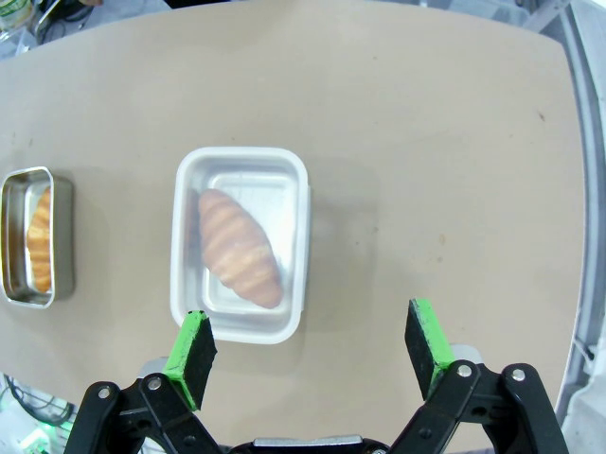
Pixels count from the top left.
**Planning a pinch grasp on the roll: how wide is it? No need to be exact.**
71 mm

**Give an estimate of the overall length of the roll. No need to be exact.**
132 mm

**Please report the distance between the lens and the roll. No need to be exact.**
347 mm

